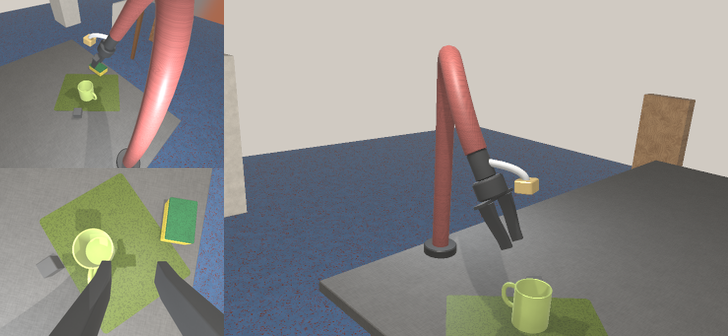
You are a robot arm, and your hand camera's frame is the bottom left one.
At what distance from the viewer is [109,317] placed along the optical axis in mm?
294

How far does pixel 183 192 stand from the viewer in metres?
0.293

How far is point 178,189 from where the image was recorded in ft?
0.964

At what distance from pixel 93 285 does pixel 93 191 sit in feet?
0.995

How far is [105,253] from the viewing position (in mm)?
296

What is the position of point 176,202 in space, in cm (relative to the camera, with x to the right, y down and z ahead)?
(15.7, -12.1, 25.7)

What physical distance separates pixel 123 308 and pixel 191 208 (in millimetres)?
293

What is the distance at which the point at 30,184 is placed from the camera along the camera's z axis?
0.324 meters

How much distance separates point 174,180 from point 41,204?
37.1 cm

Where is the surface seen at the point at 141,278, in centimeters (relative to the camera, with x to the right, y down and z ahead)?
(7.6, 6.5, 29.2)

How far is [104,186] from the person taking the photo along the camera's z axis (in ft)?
1.010

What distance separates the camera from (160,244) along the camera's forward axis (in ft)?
0.955

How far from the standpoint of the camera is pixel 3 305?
315mm

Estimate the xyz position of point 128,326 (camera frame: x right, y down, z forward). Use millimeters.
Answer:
(42, 177, 291)

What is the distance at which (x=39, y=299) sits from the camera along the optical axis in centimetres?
30.9
